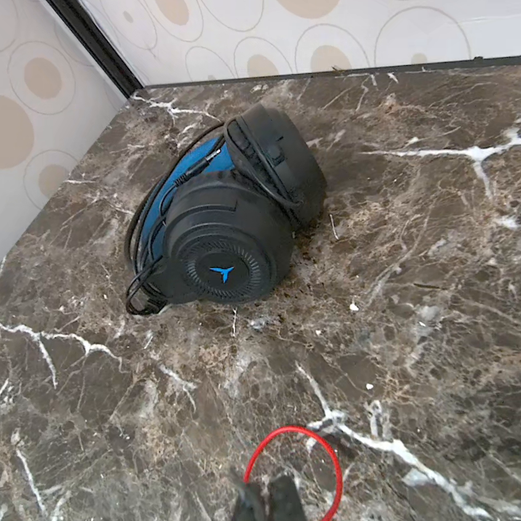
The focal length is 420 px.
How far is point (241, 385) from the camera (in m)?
0.314
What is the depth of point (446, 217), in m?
0.305
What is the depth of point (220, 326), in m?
0.355
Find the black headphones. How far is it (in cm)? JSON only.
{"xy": [242, 189], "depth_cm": 29.2}
